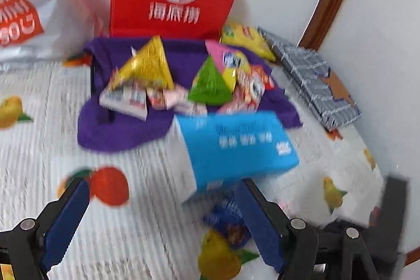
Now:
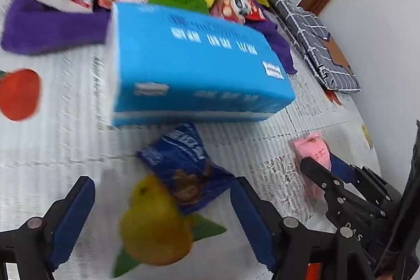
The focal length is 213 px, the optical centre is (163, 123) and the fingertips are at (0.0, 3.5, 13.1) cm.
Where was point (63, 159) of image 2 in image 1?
[156, 230]
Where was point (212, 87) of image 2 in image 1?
[247, 174]
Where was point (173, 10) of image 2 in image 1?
[216, 119]
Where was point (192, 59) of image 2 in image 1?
[233, 159]
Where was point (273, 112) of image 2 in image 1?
[286, 171]
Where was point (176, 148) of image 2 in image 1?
[225, 213]
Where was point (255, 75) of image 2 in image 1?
[272, 157]
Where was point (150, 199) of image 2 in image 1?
[213, 244]
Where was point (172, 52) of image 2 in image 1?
[222, 158]
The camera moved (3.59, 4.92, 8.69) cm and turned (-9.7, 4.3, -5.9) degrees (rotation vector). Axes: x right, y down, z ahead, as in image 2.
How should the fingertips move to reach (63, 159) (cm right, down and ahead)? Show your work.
Same point in image 1: (156, 230)
Lens distortion: too large to triangulate
Estimated depth: about 13.4 cm
Right of the camera: about -6.8 cm
Down from the camera: about 2.5 cm
From the fingertips = (right, down, depth) - fingertips = (-6.8, 2.5, 13.4) - (0.0, 3.5, 13.1) = (-6.8, -1.0, 0.3) cm
Between the fingers? no
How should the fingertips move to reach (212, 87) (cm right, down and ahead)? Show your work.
Same point in image 1: (247, 174)
Lens distortion: too large to triangulate
Estimated depth: about 13.1 cm
Right of the camera = (x - centre x) * depth / focal length = (212 - 163) * 13.1 / 213 = 3.0 cm
Down from the camera = (y - centre y) * depth / focal length = (87 - 123) * 13.1 / 213 = -2.2 cm
From the fingertips = (right, down, depth) - fingertips = (3.0, -2.2, 13.1) - (0.0, 3.5, 13.1) = (3.0, -5.7, 0.0) cm
Between the fingers? no
